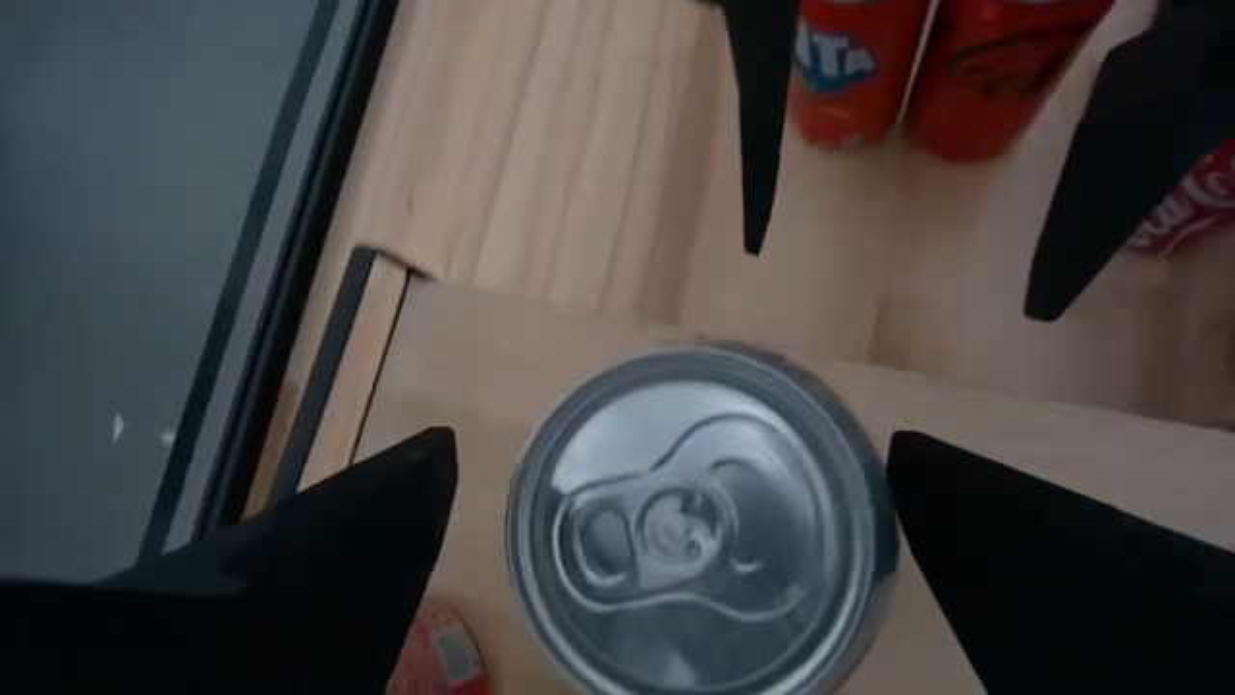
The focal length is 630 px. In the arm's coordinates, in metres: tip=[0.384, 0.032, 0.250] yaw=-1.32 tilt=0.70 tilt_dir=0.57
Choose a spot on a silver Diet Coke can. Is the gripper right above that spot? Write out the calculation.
Silver Diet Coke can: at (699, 522)
Where the gripper would land: (679, 461)
Offset right in the image ≈ 0.006 m
Offset up in the image ≈ -0.011 m
Image right, in the arm's axes = (cos(yaw), sin(yaw)) = (cos(-1.32), sin(-1.32)) = (0.248, -0.969)
Image up, in the arm's axes = (-sin(yaw), cos(yaw)) = (0.969, 0.248)
Move = offset right * image right + offset up * image up = 0.006 * (0.248, -0.969) + (-0.011) * (0.969, 0.248) = (-0.009, -0.009) m
Goal = tip + move = (0.384, 0.032) + (-0.009, -0.009) = (0.375, 0.023) m
Length of the move = sqrt((-0.009)^2 + (-0.009)^2) = 0.013 m
Lined up (within 0.02 m)? 0.013 < 0.02, so yes
